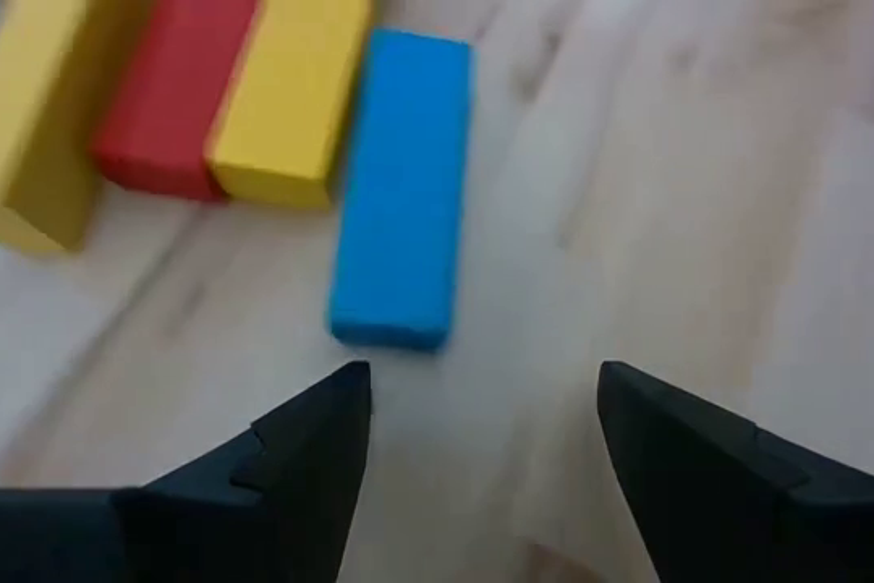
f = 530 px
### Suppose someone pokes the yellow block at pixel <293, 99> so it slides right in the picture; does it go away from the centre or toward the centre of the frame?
toward the centre

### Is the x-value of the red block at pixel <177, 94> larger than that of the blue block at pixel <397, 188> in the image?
no

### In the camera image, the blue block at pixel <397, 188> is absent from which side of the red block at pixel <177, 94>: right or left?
left

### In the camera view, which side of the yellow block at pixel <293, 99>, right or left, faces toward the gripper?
right

